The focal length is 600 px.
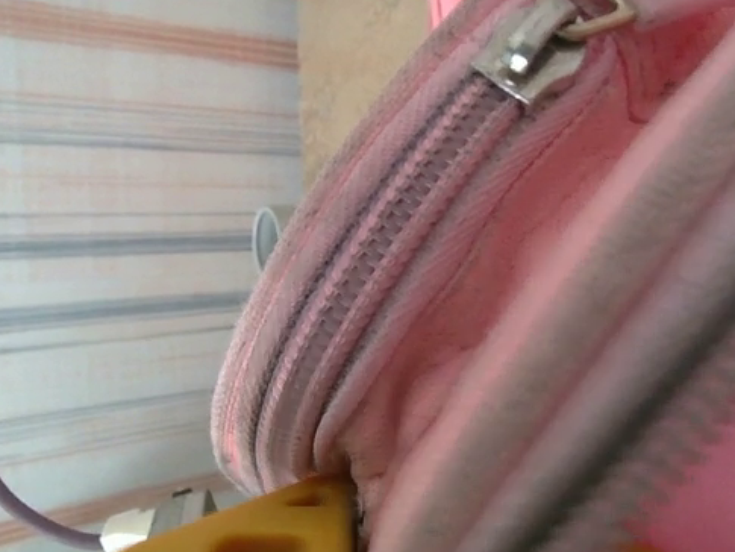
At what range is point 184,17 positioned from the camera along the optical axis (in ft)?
2.181

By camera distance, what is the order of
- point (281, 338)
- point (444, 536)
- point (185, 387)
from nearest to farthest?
point (444, 536) < point (281, 338) < point (185, 387)

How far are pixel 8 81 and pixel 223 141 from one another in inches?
8.59

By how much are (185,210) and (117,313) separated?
0.137 m

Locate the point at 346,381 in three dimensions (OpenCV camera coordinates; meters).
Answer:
(-0.003, 0.014, 0.080)

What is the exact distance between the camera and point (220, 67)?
69.1 cm

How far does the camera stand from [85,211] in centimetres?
64.0

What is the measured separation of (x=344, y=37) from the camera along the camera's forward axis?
57.9 centimetres

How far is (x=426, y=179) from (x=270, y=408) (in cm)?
3.7

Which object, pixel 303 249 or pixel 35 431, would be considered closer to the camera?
pixel 303 249

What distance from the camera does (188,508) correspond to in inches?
10.22

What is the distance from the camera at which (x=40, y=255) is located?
623mm

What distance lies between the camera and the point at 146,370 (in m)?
0.690

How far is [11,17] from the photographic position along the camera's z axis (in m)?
0.586

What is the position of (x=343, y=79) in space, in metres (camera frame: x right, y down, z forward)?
(-0.023, -0.193, 0.588)

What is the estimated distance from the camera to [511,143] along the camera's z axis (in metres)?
0.076

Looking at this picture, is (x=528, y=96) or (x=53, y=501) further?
(x=53, y=501)

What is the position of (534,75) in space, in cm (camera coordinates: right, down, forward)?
(2.1, -2.5, 7.3)

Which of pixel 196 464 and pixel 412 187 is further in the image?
pixel 196 464

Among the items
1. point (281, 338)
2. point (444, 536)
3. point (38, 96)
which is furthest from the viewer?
point (38, 96)

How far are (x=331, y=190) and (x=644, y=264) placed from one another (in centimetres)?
3.9

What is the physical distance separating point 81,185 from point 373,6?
355 mm

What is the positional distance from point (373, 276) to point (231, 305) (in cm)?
67.4
